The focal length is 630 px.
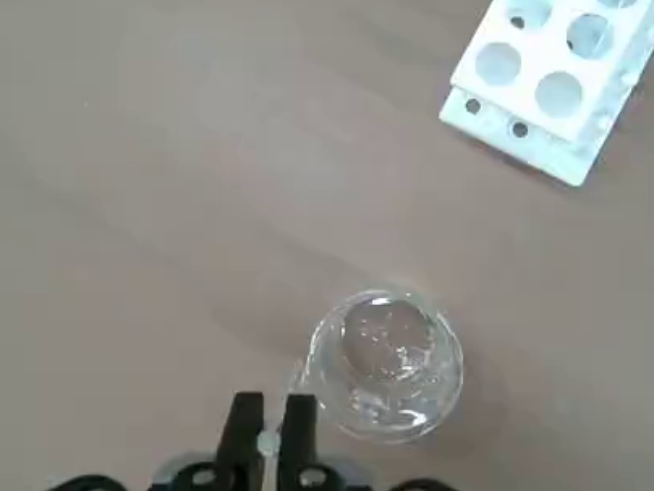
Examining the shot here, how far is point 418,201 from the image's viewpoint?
414 millimetres

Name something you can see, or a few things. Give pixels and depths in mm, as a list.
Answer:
- rack [594, 0]: 309 mm
- wider vessel [386, 367]: 414 mm

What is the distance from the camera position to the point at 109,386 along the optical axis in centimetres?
43.4

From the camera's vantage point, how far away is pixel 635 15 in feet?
1.01

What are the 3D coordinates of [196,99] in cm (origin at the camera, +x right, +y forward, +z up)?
(-9.0, 42.9, 10.1)

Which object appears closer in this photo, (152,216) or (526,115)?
(526,115)

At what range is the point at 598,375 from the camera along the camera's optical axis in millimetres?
403

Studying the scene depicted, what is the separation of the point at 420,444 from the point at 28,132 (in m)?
0.35

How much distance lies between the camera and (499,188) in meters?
0.41

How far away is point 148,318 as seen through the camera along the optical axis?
0.43 meters

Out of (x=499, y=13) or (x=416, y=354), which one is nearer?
(x=499, y=13)

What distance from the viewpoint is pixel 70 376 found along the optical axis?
0.44m

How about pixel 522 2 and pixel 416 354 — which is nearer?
pixel 522 2

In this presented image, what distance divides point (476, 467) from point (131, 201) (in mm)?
290

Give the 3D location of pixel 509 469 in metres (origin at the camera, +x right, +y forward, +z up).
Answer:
(0.116, 0.408, -0.143)

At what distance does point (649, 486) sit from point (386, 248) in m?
0.22

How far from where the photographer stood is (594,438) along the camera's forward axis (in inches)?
15.86

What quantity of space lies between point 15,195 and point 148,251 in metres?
0.11
